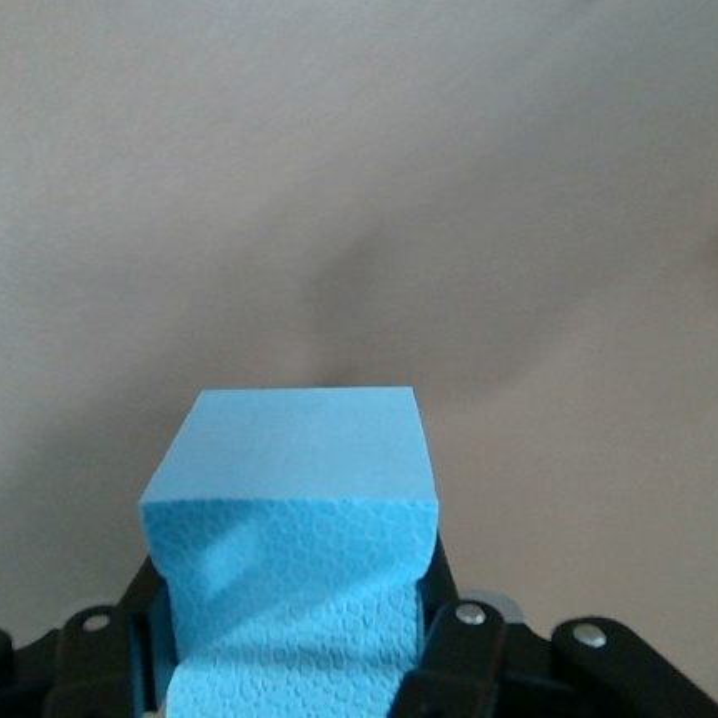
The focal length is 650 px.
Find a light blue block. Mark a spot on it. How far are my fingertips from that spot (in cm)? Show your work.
Where the fingertips would meet: pixel (299, 555), depth ~ 16.4 cm
Light blue block: pixel (292, 502), depth ~ 12.0 cm
Forward = object depth - fingertip depth = 12.0 - 16.4 = -4.4 cm
Right of the fingertips ~ 0.1 cm
Down from the fingertips ~ -2.6 cm
Straight-line distance = sqrt(forward**2 + right**2 + down**2) = sqrt((-4.4)**2 + 0.1**2 + (-2.6)**2) = 5.1 cm
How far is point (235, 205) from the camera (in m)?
0.222
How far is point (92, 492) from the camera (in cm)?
25.0
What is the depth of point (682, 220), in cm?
24.2
